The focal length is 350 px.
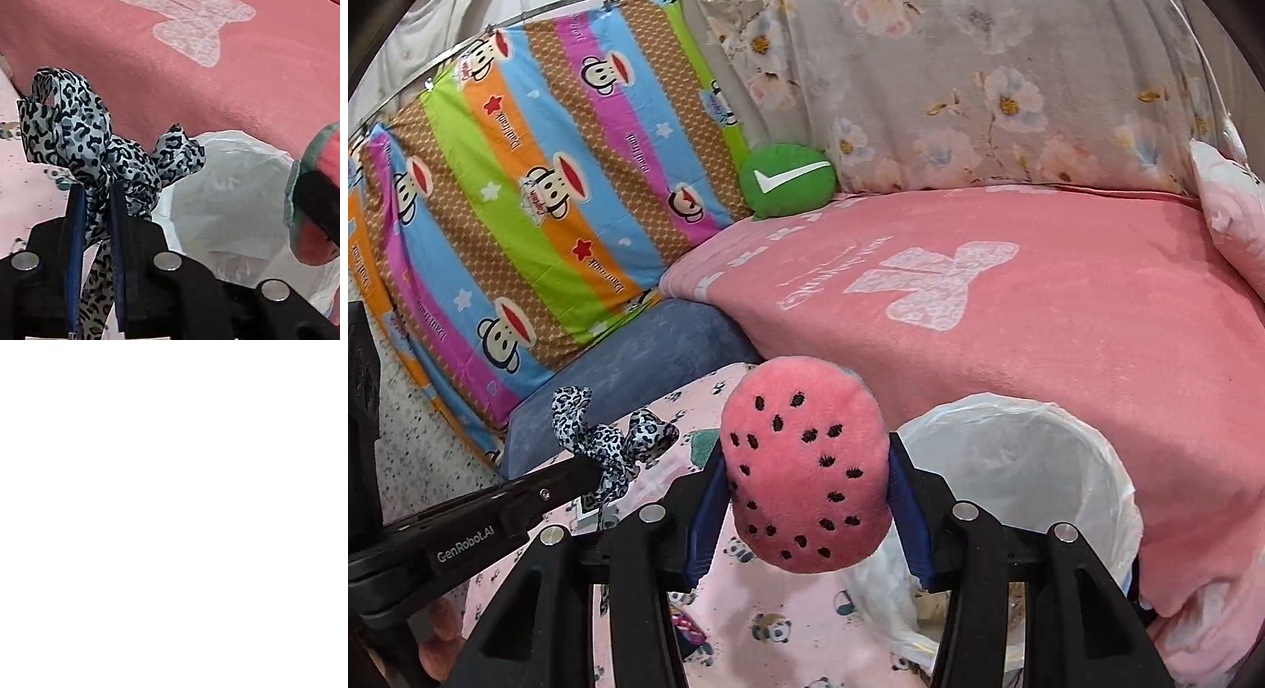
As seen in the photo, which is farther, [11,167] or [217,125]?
[217,125]

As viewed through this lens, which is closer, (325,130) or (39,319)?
(39,319)

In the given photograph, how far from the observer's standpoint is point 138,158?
138 millimetres

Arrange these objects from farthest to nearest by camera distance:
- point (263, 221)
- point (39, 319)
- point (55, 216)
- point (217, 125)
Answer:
point (263, 221)
point (217, 125)
point (55, 216)
point (39, 319)

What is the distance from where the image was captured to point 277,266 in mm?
460

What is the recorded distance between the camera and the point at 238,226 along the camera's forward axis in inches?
21.41

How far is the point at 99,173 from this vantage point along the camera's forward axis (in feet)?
0.422

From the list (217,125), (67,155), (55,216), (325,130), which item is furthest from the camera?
(217,125)

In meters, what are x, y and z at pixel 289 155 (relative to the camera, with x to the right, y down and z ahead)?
(0.160, -0.014, 0.451)

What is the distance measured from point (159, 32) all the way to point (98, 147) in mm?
393

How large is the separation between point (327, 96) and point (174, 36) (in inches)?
10.83

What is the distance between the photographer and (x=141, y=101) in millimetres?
493

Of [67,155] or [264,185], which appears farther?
[264,185]

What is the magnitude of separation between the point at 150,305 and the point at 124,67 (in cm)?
43.5

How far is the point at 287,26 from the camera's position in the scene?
63.9cm

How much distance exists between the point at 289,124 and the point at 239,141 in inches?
3.41

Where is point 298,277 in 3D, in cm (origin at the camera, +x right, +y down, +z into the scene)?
(17.2, 14.5, 42.7)

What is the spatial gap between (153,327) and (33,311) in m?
0.027

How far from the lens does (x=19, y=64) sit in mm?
575

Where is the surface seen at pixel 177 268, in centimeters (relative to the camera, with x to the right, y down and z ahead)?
(0.2, 2.4, 8.3)

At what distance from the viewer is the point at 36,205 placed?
0.319 m

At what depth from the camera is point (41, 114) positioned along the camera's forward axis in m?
0.131

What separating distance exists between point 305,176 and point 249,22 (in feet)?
1.721
